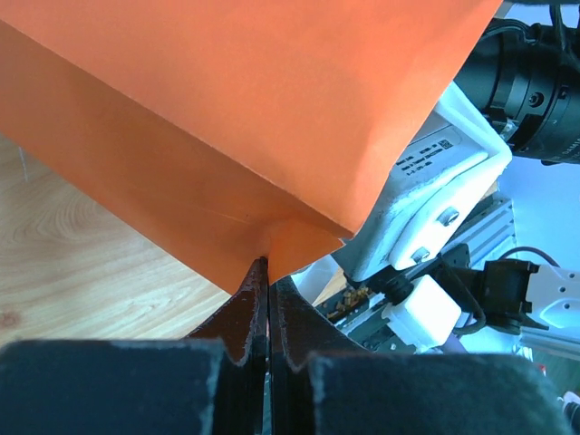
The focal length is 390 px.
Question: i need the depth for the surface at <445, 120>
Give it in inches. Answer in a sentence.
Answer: In this image, the depth of the surface at <445, 120> is roughly 6.8 inches.

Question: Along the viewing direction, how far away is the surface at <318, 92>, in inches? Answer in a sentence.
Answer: The distance between the camera and the surface at <318, 92> comes out to 4.4 inches.

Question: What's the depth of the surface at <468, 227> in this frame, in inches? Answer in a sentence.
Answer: The surface at <468, 227> has a depth from the camera of 26.7 inches.

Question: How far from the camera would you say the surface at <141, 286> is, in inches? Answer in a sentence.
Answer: The surface at <141, 286> has a depth from the camera of 12.1 inches.

